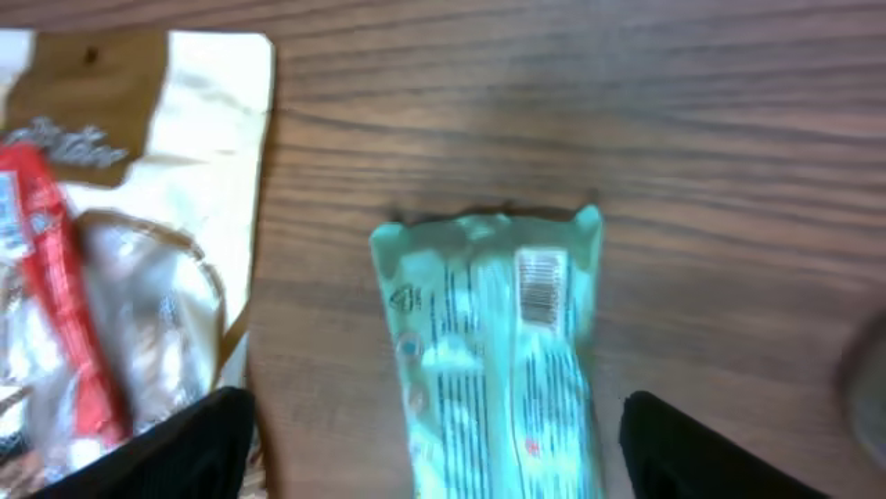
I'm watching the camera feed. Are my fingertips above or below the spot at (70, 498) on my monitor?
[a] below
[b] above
[b] above
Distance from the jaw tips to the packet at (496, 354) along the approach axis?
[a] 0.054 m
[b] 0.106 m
[a] 0.054 m
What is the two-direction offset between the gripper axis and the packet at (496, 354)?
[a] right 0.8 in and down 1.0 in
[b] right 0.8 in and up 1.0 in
[a] right 0.8 in and down 1.0 in
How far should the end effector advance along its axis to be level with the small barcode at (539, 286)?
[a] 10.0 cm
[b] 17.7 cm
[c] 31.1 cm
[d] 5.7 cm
[d] 5.7 cm
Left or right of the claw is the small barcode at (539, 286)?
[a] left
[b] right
[b] right
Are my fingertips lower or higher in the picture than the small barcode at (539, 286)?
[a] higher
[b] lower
[b] lower
